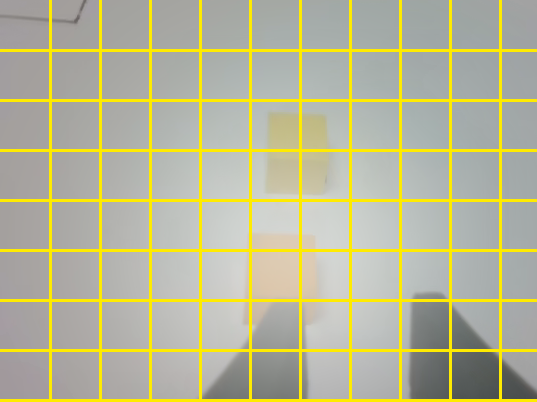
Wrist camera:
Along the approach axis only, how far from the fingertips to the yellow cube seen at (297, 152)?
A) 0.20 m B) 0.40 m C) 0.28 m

C

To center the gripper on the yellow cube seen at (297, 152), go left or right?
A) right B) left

B

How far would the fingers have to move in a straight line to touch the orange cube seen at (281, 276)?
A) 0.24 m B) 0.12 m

A

